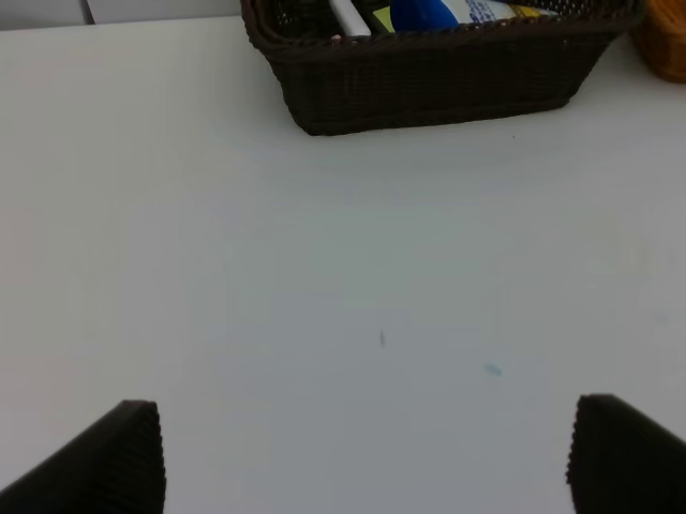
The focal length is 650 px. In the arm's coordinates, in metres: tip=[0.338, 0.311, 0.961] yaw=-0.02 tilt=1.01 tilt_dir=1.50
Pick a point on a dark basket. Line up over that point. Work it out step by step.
Dark basket: pixel (512, 66)
Spot straight below the gripper: below the image
Gap right in the image ≈ 0.142 m
Gap up in the image ≈ 0.364 m
Image right, in the arm's axes = (cos(yaw), sin(yaw)) = (cos(-0.02), sin(-0.02)) = (1.000, -0.020)
Image up, in the arm's axes = (-sin(yaw), cos(yaw)) = (0.020, 1.000)
Move = gap right × image right + gap up × image up = 0.142 × (1.000, -0.020) + 0.364 × (0.020, 1.000) = (0.149, 0.361) m
Goal = tip + move = (0.338, 0.311) + (0.149, 0.361) = (0.487, 0.672) m
Length of the move = √(0.149² + 0.361²) = 0.391 m
Lined up before the move (within 0.02 m)? 0.391 ≥ 0.02, so no
